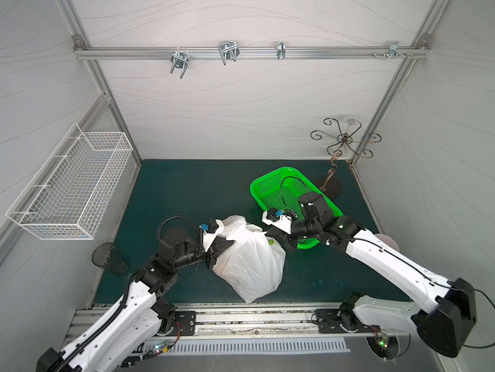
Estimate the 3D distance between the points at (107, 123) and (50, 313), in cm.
71.4
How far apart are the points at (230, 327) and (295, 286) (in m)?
0.267
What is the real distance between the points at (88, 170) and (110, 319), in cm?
50.2
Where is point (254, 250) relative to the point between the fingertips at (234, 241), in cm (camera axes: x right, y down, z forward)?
6.4, 2.3, -2.2
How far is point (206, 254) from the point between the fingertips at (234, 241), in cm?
10.5
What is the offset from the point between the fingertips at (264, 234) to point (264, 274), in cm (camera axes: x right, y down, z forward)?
-0.5, 12.5, -1.8
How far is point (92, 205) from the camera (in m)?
0.607
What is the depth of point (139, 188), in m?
1.135
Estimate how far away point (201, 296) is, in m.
0.803
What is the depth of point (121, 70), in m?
0.890
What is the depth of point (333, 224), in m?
0.571
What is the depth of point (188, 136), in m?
1.140
